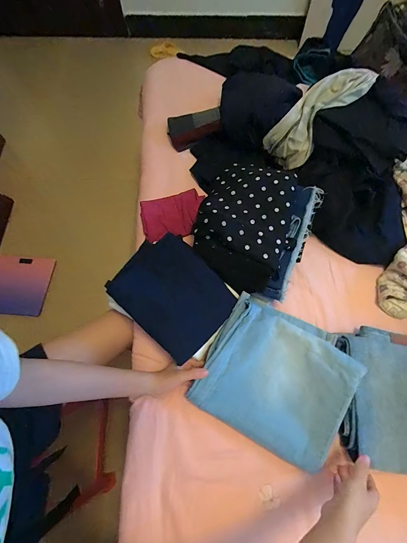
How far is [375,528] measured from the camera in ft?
1.514

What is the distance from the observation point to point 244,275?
0.526 metres

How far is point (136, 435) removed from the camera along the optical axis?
0.494 meters

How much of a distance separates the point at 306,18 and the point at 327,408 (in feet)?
7.208

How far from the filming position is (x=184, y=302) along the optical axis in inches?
20.39

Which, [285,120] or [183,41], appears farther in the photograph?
[183,41]

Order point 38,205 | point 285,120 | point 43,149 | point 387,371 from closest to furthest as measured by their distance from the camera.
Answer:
point 387,371 < point 285,120 < point 43,149 < point 38,205

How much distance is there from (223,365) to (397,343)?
366 millimetres

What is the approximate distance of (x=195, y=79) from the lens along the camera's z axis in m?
0.871

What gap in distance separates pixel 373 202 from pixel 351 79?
30.0 centimetres

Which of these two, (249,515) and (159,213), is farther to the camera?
(159,213)

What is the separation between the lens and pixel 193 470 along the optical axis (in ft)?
1.560

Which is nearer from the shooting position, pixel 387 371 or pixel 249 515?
pixel 249 515

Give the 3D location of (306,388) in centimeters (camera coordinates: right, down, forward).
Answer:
(19.8, 22.5, 49.1)

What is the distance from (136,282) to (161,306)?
0.219 feet

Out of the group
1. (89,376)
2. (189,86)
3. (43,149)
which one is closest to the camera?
(89,376)

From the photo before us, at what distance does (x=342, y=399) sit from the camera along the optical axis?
0.461 meters

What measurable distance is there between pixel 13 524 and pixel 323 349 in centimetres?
61.2

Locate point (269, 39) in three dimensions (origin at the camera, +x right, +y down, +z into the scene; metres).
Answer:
(0.433, -1.526, 1.681)

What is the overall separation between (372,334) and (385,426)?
16.6cm

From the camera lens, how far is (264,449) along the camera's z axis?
0.487 m

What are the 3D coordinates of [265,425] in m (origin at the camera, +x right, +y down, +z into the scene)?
(0.116, 0.288, 0.477)

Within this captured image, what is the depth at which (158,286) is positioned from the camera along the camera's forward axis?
511 millimetres
